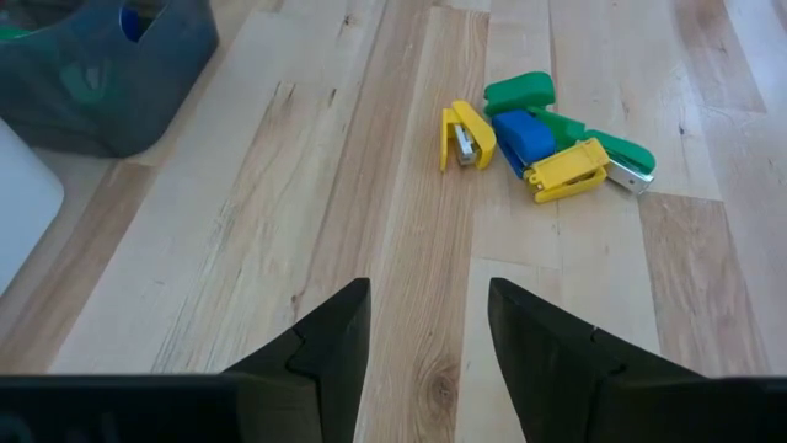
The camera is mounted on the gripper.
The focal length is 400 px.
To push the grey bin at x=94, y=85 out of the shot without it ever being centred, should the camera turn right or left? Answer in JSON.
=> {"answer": "right"}
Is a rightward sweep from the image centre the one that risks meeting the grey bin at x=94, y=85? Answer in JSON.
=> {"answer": "no"}
